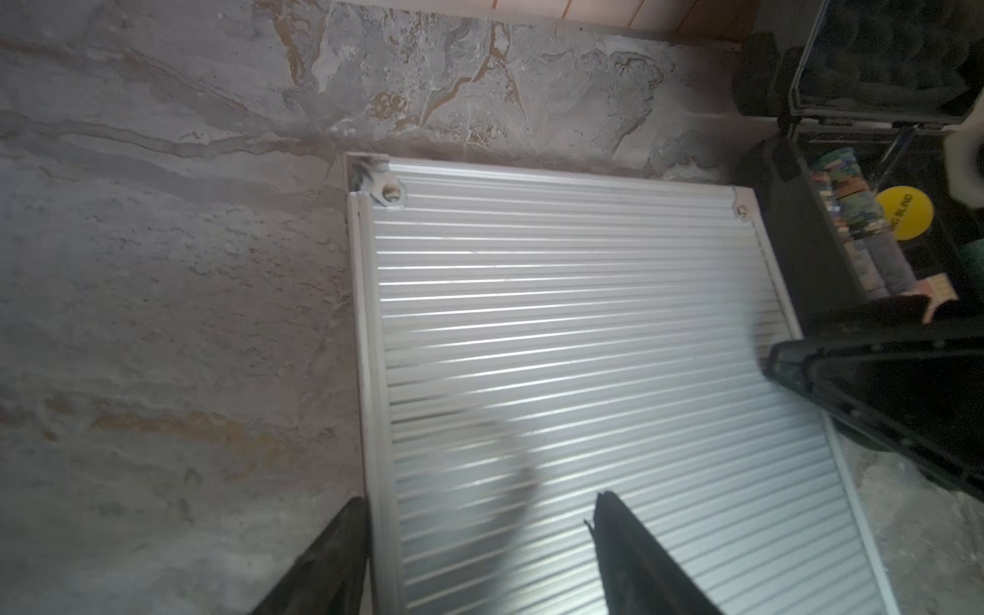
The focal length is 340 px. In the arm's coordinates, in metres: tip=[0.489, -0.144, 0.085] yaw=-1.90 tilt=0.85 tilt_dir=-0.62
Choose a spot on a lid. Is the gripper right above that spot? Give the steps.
Lid: pixel (879, 60)
Going straight down, the gripper lands at: (480, 506)
Error right in the image: about 0.327 m
Error up in the image: about 0.282 m
Image right, in the arm's axes = (cos(yaw), sin(yaw)) = (cos(-1.90), sin(-1.90)) = (-0.323, -0.946)
Image up, in the arm's axes = (-sin(yaw), cos(yaw)) = (0.946, -0.323)
Move = error right * image right + error up * image up = 0.327 * (-0.323, -0.946) + 0.282 * (0.946, -0.323) = (0.161, -0.400) m
Target = tip + move = (0.489, -0.144) + (0.161, -0.400) = (0.650, -0.544) m
Length of the move = sqrt(0.161^2 + (-0.400)^2) = 0.431 m
Lined up (within 0.02 m)? 0.431 >= 0.02, so no
